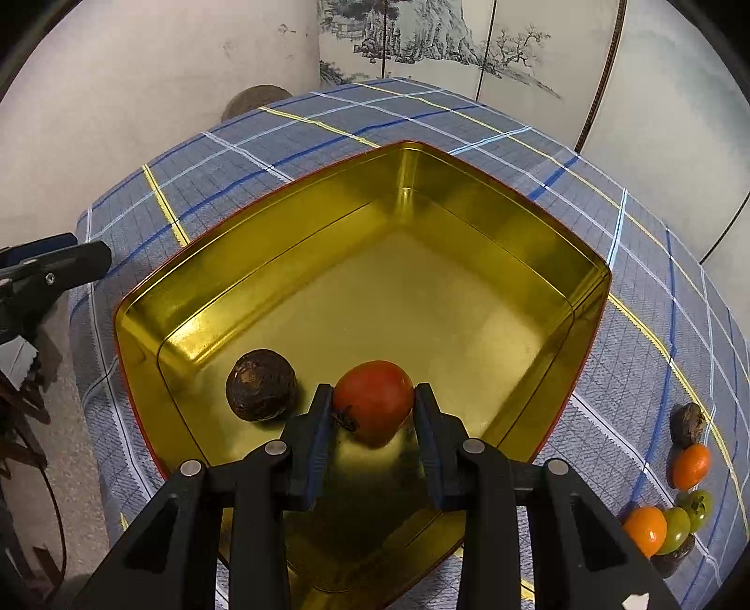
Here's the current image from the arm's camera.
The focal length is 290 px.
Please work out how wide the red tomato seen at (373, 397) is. 29 mm
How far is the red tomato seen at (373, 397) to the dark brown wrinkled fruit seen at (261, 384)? 50 mm
